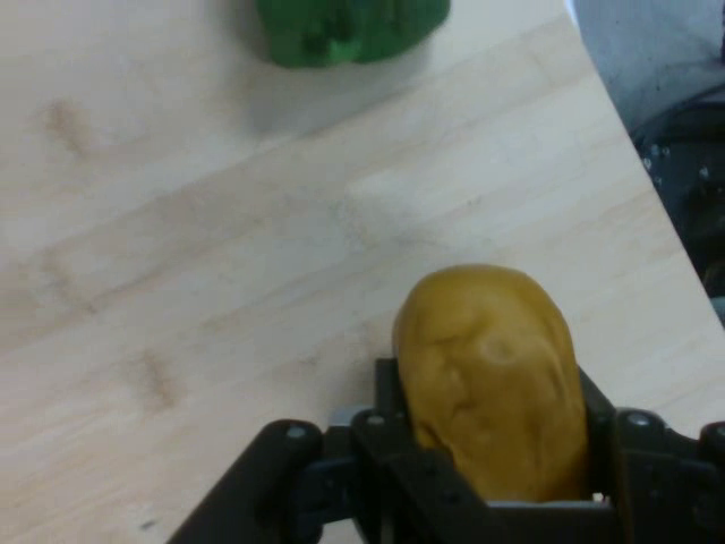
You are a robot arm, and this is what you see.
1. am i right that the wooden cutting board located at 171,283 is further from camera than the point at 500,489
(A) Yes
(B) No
(A) Yes
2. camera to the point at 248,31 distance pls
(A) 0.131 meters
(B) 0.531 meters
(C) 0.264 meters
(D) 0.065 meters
(C) 0.264 meters
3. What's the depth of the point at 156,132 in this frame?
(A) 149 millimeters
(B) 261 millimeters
(B) 261 millimeters
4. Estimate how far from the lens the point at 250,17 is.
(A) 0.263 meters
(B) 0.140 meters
(A) 0.263 meters
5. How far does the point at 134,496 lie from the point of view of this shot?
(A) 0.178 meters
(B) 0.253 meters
(B) 0.253 meters
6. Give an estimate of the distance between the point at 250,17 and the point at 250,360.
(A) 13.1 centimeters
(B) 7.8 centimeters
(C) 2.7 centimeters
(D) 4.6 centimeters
(A) 13.1 centimeters
